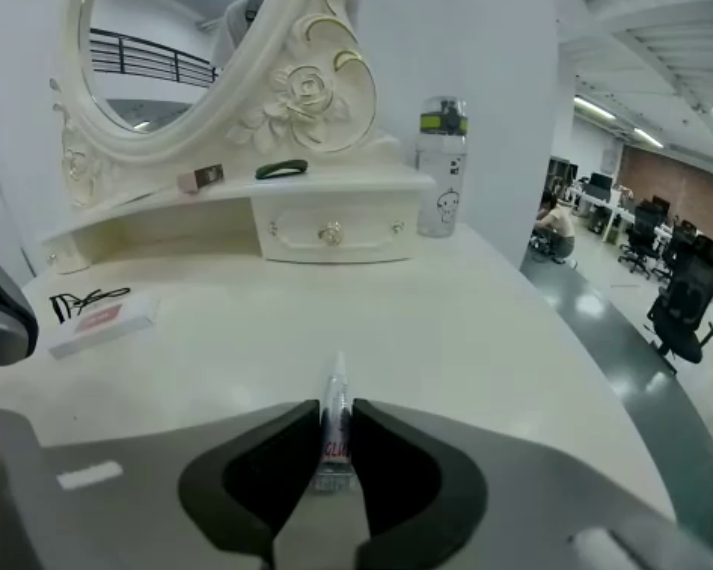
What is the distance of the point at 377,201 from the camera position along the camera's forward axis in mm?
203

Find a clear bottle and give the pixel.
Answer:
(442, 168)

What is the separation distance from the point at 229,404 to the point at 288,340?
57 mm

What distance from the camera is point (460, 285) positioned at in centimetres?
20.7

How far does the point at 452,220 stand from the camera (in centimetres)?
29.8

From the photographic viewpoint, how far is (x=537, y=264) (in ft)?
6.780

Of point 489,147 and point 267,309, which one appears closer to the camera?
point 267,309

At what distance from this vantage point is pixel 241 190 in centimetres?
19.1

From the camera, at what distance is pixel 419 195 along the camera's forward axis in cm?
20.6

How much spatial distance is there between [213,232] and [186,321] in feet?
0.753

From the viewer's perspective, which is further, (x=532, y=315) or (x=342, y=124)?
(x=342, y=124)

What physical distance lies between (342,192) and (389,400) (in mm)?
167

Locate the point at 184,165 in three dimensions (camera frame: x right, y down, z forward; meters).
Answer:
(-0.265, -0.190, 0.276)

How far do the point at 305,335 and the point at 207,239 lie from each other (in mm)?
288

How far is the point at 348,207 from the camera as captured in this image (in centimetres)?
20.3

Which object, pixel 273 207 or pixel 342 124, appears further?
pixel 342 124

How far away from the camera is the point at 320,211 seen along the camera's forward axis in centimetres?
20.7

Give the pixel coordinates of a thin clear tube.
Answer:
(335,429)

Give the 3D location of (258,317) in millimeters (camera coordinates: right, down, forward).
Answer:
(-78, 26, 170)
